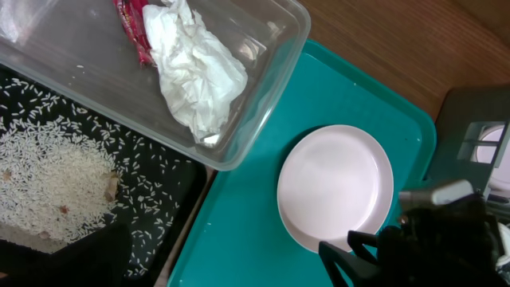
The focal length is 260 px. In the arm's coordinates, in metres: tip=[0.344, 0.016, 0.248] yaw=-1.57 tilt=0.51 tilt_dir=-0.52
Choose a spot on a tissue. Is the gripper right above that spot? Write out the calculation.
Tissue: pixel (202, 74)
Going straight down, the gripper lands at: (203, 165)
Gap right in the picture ≈ -0.004 m
Gap up in the picture ≈ 0.110 m
Picture right, in the arm's axes = (cos(yaw), sin(yaw)) = (cos(-1.57), sin(-1.57)) = (0.001, -1.000)
Picture up, in the arm's axes = (-sin(yaw), cos(yaw)) = (1.000, 0.001)
Move = gap right * picture right + gap up * picture up = -0.004 * (0.001, -1.000) + 0.110 * (1.000, 0.001) = (0.110, 0.004) m
Goal = tip + move = (0.344, 0.016) + (0.110, 0.004) = (0.454, 0.020) m
Length of the move = sqrt(0.110^2 + 0.004^2) = 0.110 m
Lined up (within 0.02 m)? 0.110 >= 0.02, so no
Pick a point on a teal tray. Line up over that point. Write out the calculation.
Teal tray: pixel (241, 251)
Going straight down, the gripper lands at: (203, 165)
Gap right in the picture ≈ 0.054 m
Gap up in the picture ≈ -0.121 m
Picture right, in the arm's axes = (cos(yaw), sin(yaw)) = (cos(-1.57), sin(-1.57)) = (0.001, -1.000)
Picture up, in the arm's axes = (-sin(yaw), cos(yaw)) = (1.000, 0.001)
Move = gap right * picture right + gap up * picture up = 0.054 * (0.001, -1.000) + (-0.121) * (1.000, 0.001) = (-0.121, -0.054) m
Goal = tip + move = (0.344, 0.016) + (-0.121, -0.054) = (0.223, -0.038) m
Length of the move = sqrt((-0.121)^2 + (-0.054)^2) = 0.133 m
Lined up to begin with (within 0.02 m)? 0.133 >= 0.02, so no
